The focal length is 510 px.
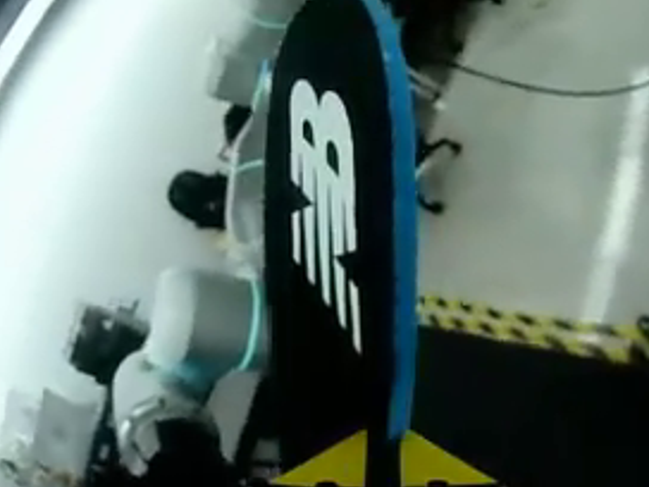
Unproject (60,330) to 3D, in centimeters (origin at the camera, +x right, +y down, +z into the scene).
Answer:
(-164.6, 52.8, 278.9)

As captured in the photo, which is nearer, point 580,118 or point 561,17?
point 580,118

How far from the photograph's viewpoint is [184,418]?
410 mm

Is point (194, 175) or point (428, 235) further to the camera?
point (194, 175)

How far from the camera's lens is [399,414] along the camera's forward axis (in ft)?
0.368

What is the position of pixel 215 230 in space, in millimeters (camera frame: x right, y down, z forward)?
(-695, -83, 3170)

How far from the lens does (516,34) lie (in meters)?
2.451

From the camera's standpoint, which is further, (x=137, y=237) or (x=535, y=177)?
(x=137, y=237)

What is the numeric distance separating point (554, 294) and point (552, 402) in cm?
111.4

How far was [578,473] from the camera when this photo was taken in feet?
1.528

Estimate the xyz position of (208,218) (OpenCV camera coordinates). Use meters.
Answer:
(-0.704, -0.150, 3.000)

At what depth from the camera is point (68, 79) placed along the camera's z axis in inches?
111.48

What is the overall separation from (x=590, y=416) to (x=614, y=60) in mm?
1750

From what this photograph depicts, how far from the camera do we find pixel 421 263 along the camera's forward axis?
2.365m

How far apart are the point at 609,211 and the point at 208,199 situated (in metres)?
2.221

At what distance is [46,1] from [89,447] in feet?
8.778

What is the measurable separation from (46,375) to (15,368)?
0.221 metres

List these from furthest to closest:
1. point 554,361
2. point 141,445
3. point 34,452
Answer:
point 34,452, point 554,361, point 141,445

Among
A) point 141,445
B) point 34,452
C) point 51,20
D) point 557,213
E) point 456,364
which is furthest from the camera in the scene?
point 51,20

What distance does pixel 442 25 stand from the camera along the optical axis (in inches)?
129.49

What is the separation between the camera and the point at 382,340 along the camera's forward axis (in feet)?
0.374

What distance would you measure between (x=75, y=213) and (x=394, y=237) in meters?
3.165

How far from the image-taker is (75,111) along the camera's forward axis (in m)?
2.856
